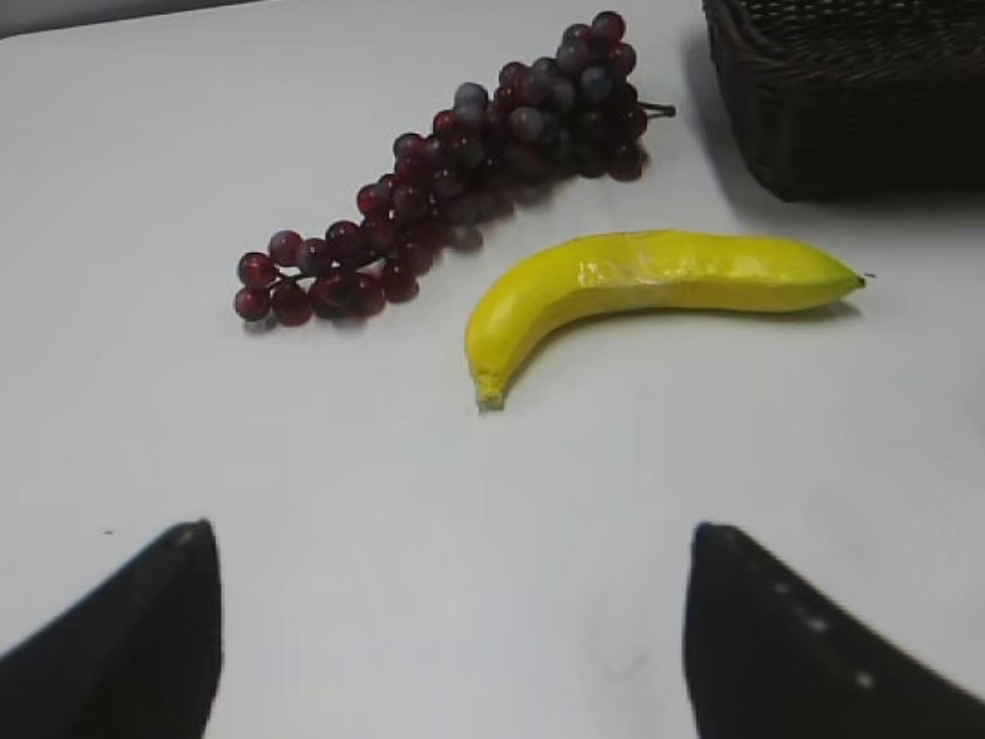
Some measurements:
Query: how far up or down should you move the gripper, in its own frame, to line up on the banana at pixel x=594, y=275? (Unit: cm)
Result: down by 4.1 cm
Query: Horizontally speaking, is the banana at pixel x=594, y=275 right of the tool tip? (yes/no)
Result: yes
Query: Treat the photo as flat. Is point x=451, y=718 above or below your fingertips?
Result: below
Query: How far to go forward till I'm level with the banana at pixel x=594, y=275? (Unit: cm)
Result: 28.2 cm
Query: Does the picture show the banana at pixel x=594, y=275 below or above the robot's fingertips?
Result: above
